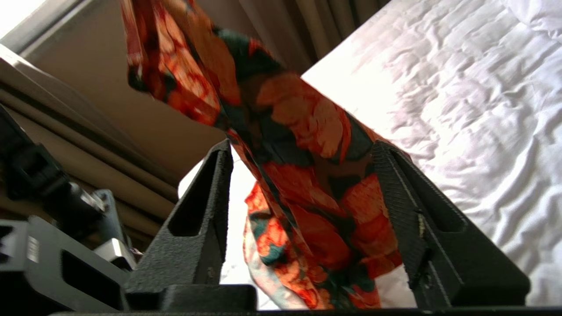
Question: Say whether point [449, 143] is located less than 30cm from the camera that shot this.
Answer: no

